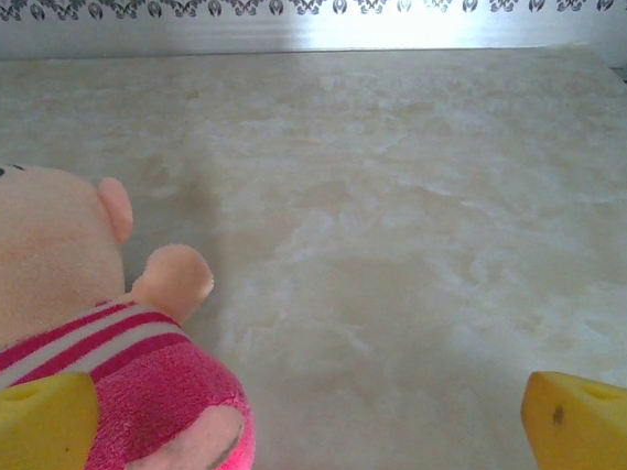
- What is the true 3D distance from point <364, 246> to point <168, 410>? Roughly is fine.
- 0.15 metres
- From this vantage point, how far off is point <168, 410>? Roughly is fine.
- 0.12 metres
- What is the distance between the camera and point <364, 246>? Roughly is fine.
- 0.24 metres
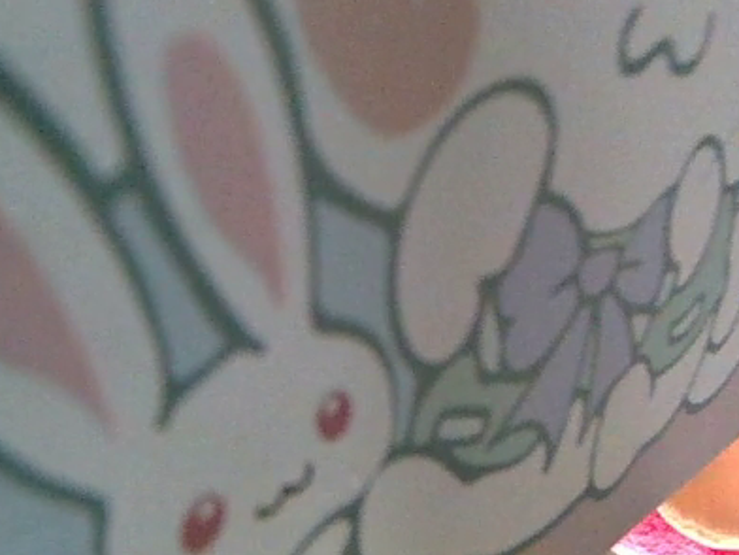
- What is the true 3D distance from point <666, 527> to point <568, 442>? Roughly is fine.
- 0.18 metres
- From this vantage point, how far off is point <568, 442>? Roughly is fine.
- 0.07 metres
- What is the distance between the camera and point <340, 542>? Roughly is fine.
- 0.05 metres
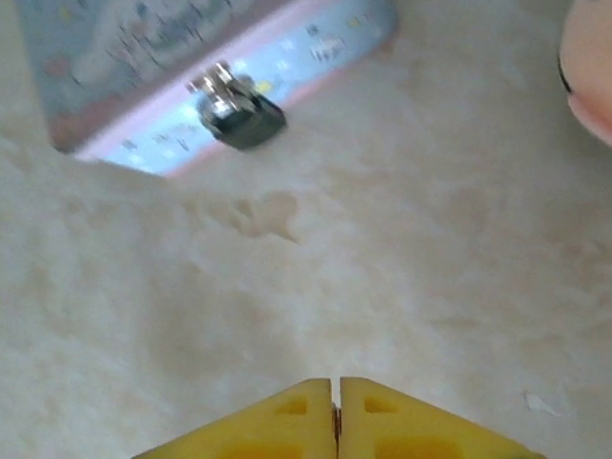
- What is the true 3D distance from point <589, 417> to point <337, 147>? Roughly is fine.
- 0.17 metres
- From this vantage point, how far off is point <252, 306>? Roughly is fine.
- 0.29 metres
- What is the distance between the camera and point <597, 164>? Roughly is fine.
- 0.23 metres
